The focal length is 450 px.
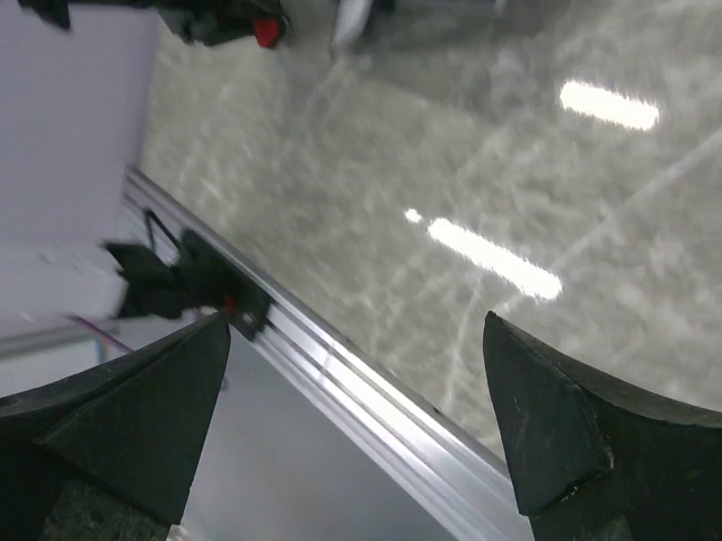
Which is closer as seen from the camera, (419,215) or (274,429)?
(419,215)

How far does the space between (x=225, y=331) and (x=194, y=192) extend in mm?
523

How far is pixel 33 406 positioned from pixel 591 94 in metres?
0.34

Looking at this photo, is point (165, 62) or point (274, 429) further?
point (165, 62)

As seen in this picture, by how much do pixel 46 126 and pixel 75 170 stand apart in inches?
2.94

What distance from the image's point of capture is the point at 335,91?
440 millimetres

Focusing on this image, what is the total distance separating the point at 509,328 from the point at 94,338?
85.4 centimetres

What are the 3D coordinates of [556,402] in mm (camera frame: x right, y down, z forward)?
(38, 27, 89)

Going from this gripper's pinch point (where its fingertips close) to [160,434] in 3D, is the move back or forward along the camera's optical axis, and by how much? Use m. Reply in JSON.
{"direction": "back", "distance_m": 0.048}

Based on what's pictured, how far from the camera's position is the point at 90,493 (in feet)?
0.25

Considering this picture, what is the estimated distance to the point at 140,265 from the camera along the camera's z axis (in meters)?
0.48

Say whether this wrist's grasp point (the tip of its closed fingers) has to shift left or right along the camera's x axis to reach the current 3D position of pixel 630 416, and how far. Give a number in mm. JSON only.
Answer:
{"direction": "right", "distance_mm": 45}

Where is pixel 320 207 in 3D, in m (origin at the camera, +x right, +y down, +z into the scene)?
(-0.052, -0.064, 0.470)

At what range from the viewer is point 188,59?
1.933ft

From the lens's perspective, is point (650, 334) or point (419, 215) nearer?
point (650, 334)

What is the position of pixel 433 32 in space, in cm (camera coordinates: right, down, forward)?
(5.3, -19.7, 36.8)

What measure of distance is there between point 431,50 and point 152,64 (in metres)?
0.48

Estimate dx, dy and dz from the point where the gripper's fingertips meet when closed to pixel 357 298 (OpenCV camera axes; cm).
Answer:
(-0.8, 1.2, 30.4)

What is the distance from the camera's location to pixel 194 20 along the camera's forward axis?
0.39m

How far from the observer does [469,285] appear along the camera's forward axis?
0.38m

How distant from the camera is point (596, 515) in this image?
7.4 cm

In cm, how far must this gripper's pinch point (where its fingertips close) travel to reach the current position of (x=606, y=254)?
23.4

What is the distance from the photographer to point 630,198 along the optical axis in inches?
11.60

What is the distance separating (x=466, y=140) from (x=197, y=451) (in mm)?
312

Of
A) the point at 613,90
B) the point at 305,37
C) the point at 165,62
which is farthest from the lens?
the point at 165,62

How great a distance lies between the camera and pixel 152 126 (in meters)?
0.67

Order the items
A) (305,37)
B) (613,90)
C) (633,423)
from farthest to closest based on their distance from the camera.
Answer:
1. (305,37)
2. (613,90)
3. (633,423)
